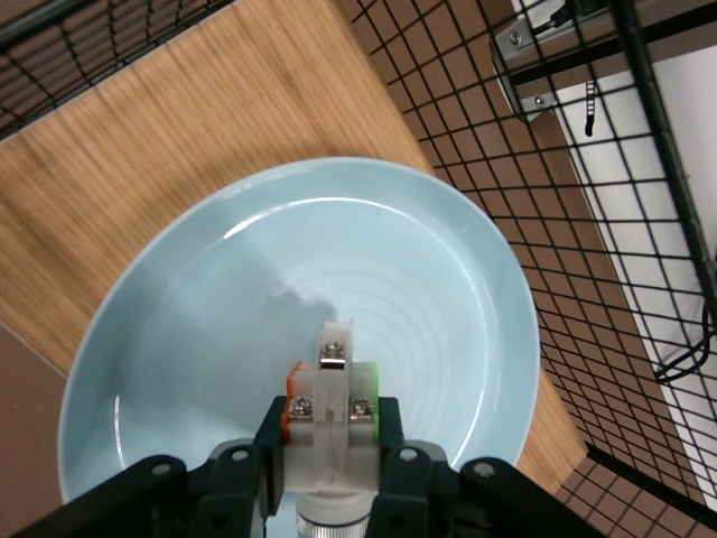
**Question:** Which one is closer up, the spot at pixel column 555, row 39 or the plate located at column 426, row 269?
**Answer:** plate located at column 426, row 269

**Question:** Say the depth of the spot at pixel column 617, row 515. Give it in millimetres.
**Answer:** 226

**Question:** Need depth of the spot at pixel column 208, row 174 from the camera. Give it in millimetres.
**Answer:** 146

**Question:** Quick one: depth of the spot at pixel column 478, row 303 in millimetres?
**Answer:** 193

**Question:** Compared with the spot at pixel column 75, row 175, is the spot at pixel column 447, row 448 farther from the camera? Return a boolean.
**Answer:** True

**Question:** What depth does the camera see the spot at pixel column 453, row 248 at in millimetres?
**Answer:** 180

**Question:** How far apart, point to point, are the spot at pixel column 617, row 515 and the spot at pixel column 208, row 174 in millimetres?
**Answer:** 258

